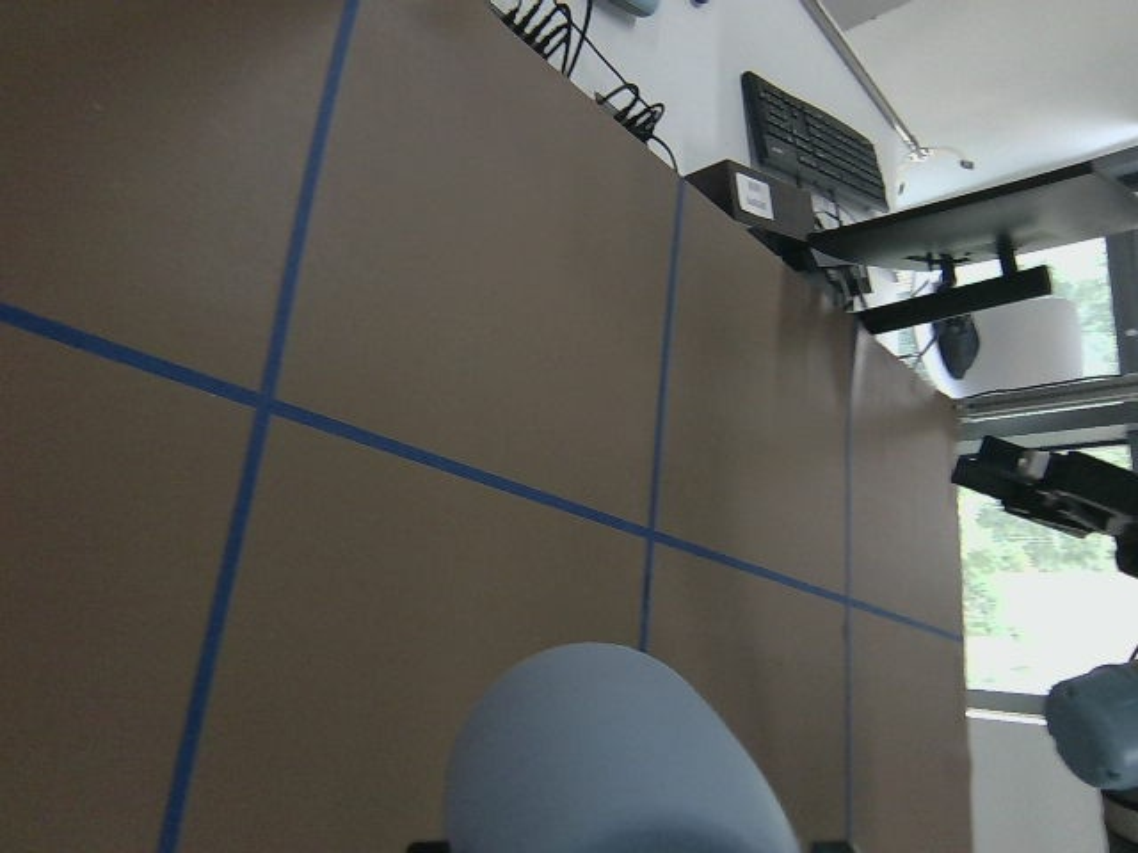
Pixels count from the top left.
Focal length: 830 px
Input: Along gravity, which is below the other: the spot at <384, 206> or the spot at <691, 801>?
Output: The spot at <384, 206>
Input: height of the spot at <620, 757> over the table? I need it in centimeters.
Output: 39 cm
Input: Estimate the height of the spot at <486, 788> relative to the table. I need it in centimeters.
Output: 36 cm
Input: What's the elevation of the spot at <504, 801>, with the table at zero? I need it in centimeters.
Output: 37 cm
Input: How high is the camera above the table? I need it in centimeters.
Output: 50 cm
